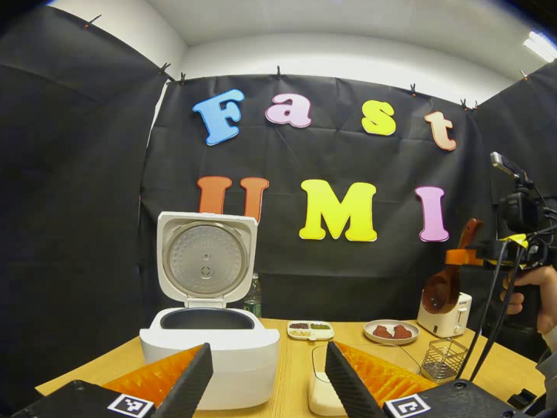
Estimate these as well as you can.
Does the gap between the lens and the surface at (398, 185) exceed 20 in? Answer in JSON.
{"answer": true}

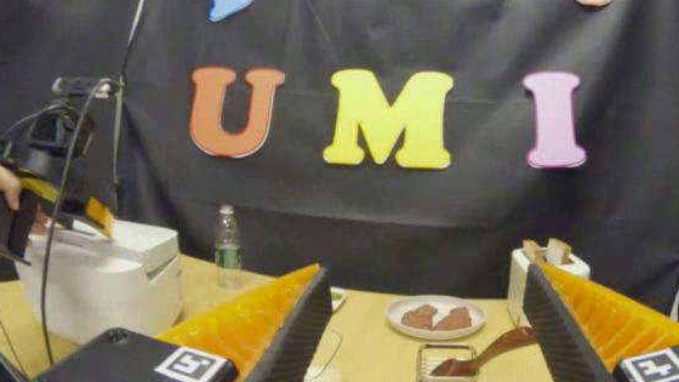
Does the gap between the lens and the surface at (403, 5) exceed 60 in? Answer in JSON.
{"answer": false}

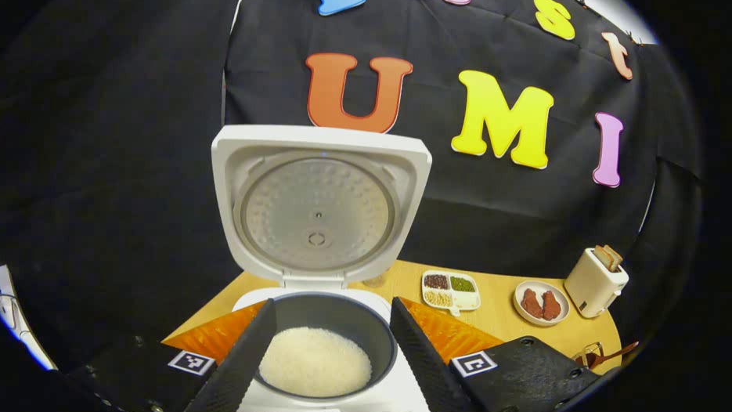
Does the gap between the lens and the surface at (395, 274) exceed 50 in? Answer in JSON.
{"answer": false}

